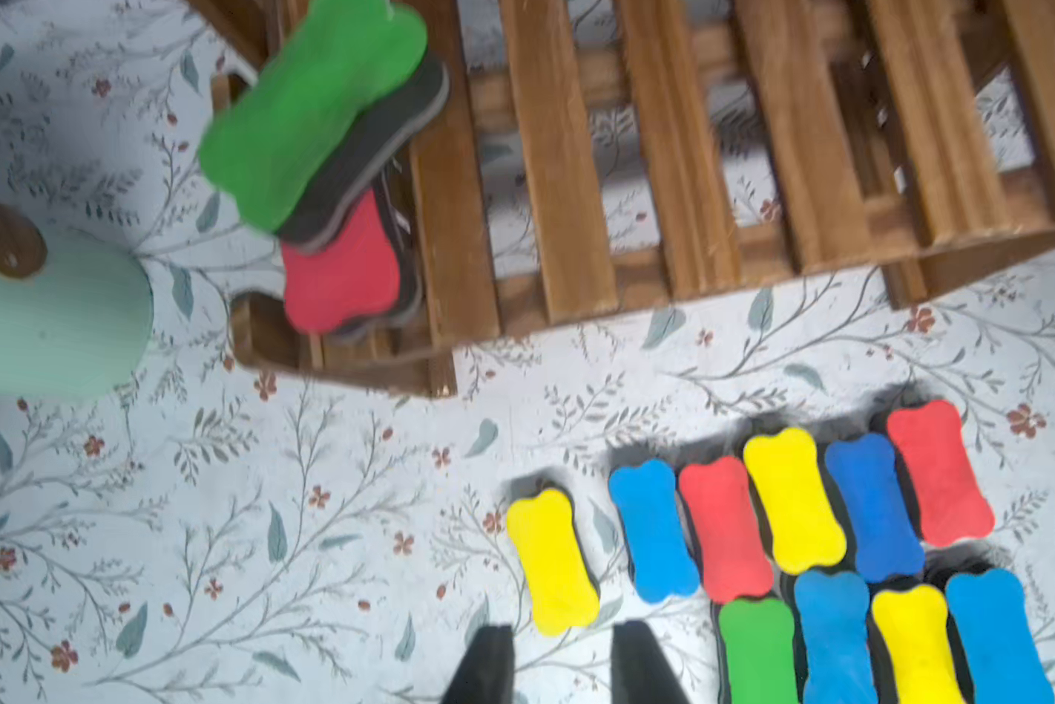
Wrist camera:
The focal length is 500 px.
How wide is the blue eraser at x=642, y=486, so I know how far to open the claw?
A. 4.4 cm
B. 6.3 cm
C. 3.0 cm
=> C
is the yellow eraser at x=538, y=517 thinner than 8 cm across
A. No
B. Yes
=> B
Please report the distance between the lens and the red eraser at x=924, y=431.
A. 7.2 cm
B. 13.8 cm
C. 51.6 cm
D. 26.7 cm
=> D
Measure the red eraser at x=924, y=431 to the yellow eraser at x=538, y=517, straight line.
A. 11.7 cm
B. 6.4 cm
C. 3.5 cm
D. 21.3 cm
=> D
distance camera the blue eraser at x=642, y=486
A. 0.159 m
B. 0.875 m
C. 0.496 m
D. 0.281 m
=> D
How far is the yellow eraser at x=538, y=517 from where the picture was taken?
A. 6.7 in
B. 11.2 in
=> B
